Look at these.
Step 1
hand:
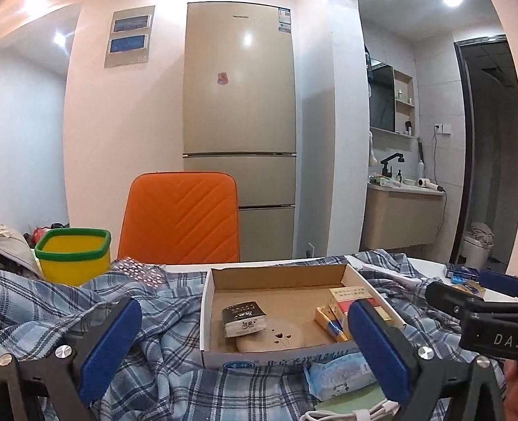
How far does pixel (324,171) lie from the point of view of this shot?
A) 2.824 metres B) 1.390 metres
B) 1.390 metres
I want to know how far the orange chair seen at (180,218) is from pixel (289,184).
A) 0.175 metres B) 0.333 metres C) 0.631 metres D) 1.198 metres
C) 0.631 metres
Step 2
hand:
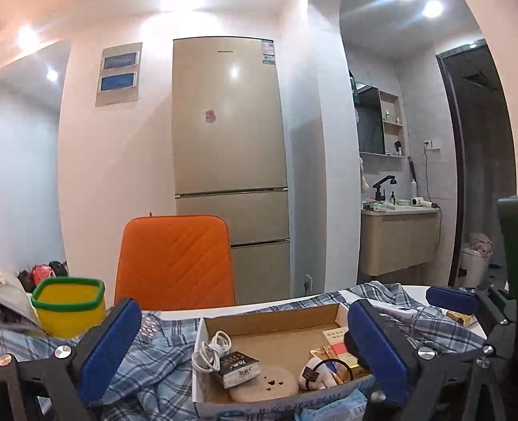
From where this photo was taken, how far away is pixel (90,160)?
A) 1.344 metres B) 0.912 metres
A) 1.344 metres
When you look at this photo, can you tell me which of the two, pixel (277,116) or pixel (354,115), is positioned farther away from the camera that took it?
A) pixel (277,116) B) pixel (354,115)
B) pixel (354,115)
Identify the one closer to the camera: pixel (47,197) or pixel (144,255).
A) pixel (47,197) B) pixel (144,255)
B) pixel (144,255)
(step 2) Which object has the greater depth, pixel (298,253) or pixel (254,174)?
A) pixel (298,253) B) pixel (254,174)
A) pixel (298,253)
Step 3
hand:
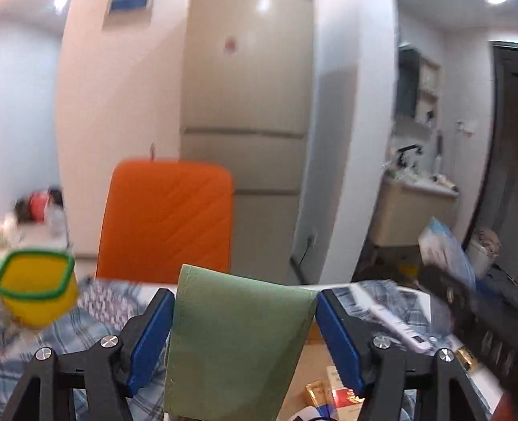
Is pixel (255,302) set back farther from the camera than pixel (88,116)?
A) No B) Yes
A) No
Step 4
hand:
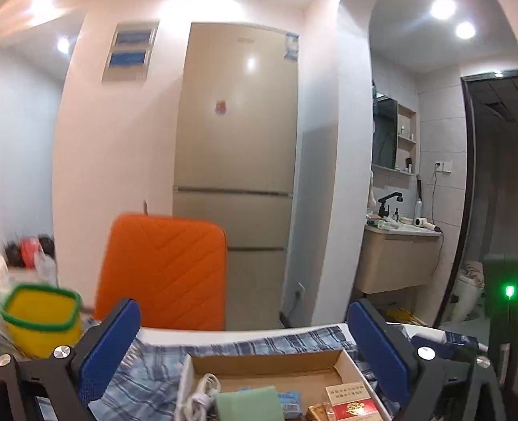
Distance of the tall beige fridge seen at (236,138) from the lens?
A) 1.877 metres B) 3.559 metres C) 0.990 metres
C) 0.990 metres
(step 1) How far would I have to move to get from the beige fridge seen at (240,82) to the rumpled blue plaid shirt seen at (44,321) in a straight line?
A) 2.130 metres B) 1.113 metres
B) 1.113 metres
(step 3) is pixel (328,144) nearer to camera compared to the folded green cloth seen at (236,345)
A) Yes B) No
B) No
